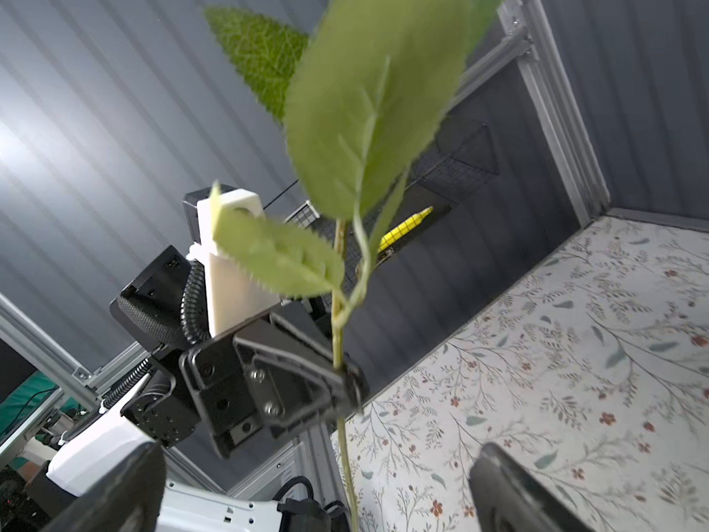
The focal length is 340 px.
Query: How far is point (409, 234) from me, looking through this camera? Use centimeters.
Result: Approx. 55.1 cm
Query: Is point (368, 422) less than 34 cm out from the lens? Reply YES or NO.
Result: NO
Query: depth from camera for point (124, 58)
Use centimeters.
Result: Approx. 51.3 cm
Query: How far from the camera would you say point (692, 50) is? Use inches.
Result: Approx. 20.2 in
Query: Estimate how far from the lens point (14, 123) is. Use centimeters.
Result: Approx. 48.4 cm
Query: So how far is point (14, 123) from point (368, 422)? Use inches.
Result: Approx. 30.4 in
